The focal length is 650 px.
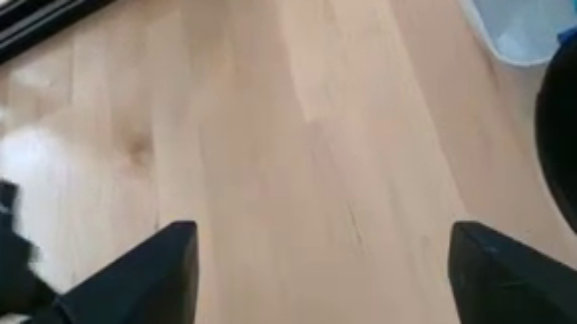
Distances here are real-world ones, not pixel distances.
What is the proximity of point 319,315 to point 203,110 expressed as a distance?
21.5 centimetres

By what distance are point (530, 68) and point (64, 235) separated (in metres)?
0.42

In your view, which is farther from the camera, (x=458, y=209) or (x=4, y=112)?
(x=4, y=112)

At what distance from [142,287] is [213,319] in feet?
1.34

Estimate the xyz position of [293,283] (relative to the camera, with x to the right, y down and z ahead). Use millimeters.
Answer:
(3, 85, 456)

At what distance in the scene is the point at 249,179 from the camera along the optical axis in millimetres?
509

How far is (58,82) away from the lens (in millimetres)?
673

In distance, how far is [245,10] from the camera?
591mm

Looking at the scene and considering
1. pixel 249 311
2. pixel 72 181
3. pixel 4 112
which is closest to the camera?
pixel 249 311

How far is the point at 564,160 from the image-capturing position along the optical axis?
29.4 centimetres

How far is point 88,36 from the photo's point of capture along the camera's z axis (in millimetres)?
682

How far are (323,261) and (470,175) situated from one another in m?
0.12

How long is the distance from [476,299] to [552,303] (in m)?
0.02

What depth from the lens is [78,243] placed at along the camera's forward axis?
1.853ft

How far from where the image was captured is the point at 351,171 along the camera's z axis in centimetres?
47.2

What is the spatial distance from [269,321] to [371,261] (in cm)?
8.3

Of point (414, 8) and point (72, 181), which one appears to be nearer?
point (414, 8)

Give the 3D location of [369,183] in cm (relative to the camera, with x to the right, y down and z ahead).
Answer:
(5.7, 1.5, 46.1)

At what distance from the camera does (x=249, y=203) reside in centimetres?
50.0

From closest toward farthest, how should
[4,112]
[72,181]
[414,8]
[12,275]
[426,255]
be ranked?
1. [12,275]
2. [426,255]
3. [414,8]
4. [72,181]
5. [4,112]

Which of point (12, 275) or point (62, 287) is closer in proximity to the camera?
point (12, 275)

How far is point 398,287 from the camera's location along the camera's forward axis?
0.42 metres

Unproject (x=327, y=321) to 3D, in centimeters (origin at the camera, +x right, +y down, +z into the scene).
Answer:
(2.5, 10.5, 43.3)
